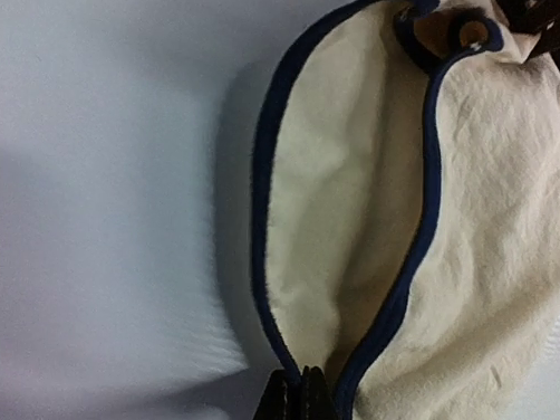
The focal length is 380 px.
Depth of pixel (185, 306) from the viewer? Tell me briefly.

That's 9.2 cm.

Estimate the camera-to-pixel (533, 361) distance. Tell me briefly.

Close to 14.1 cm.

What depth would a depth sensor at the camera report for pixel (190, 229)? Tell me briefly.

About 9.3 cm from the camera.

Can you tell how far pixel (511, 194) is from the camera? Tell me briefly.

Roughly 13.3 cm from the viewpoint.

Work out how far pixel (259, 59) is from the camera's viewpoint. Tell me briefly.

Roughly 10.1 cm.

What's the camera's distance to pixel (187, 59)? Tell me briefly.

The camera is 9.4 cm from pixel (187, 59).

